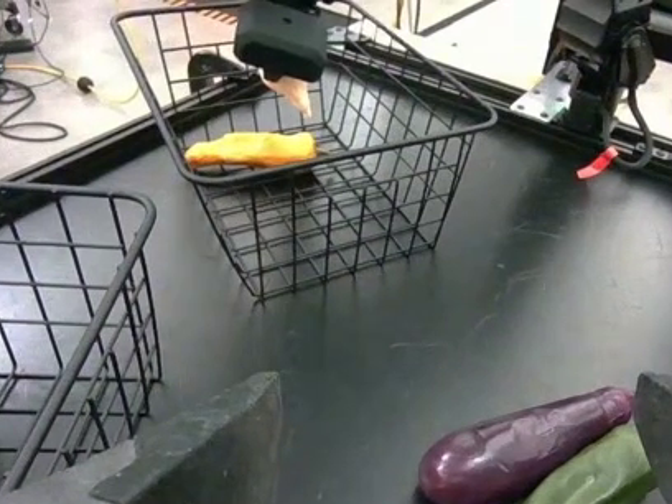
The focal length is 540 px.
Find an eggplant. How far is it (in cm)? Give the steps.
Pixel: (491, 460)
Edge pixels: (516, 412), (539, 481)
Size in the image = √((539 − 516)² + (481 − 412)²) = 73 px
True size ≈ 3.9 cm
Distance = focal length × true size ÷ size in the image = 540 × 3.9 ÷ 73 = 28.8 cm
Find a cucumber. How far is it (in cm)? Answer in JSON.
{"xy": [593, 491], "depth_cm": 28.4}
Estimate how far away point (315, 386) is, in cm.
35.6
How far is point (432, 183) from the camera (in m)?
0.53
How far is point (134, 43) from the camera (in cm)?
281.1
